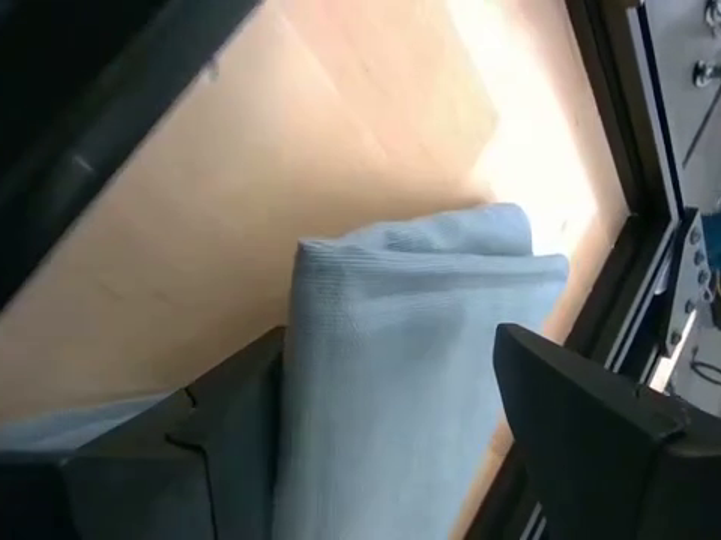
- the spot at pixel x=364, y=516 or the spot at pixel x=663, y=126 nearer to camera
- the spot at pixel x=364, y=516
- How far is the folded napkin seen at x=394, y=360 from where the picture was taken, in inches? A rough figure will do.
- roughly 4 inches
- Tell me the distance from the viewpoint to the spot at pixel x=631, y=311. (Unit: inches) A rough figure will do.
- roughly 9 inches
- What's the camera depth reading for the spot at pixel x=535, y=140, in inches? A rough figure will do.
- roughly 7 inches
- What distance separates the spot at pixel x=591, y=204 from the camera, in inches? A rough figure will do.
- roughly 8 inches
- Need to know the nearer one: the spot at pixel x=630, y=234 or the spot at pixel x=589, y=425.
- the spot at pixel x=589, y=425
